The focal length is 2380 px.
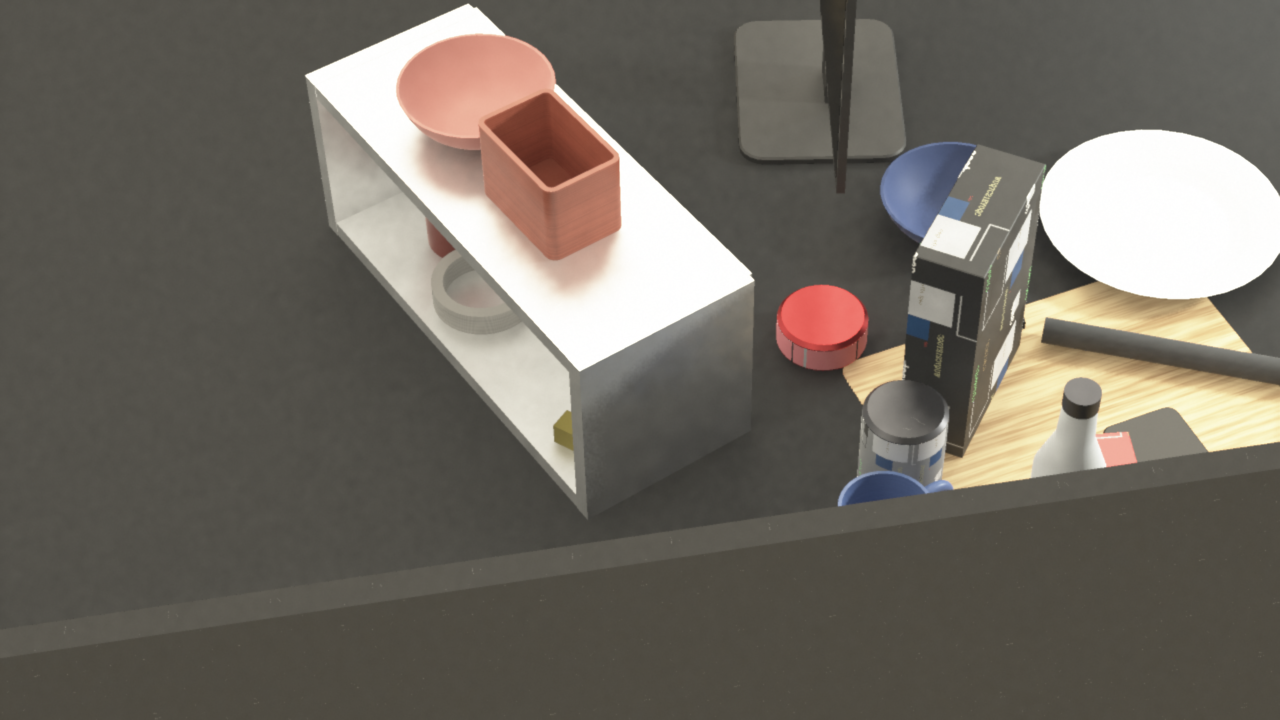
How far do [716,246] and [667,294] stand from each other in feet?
0.234

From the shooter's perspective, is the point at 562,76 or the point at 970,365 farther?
the point at 562,76

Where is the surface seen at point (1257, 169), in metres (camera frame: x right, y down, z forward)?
(0.612, -0.189, 2.352)

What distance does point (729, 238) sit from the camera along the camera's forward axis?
7.660 ft

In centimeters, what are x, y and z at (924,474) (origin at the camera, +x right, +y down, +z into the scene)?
(24.5, 9.9, 204.4)

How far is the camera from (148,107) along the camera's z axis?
2484 millimetres

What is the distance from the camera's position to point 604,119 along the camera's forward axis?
2.458m

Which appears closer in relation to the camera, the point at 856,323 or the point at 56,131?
the point at 856,323

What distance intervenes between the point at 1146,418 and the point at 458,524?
24.75 inches

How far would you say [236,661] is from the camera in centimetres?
135.6

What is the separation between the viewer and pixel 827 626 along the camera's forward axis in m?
1.431

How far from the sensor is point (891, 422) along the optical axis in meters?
2.021

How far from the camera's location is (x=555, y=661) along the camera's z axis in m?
1.409

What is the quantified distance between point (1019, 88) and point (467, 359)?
2.232 feet

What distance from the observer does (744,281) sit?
2.021 metres

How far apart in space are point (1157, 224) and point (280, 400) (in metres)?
0.867

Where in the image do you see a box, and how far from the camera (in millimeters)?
[973,287], 1980 millimeters

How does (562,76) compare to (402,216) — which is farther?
(562,76)

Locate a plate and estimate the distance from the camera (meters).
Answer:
(1162, 214), 2.339 meters
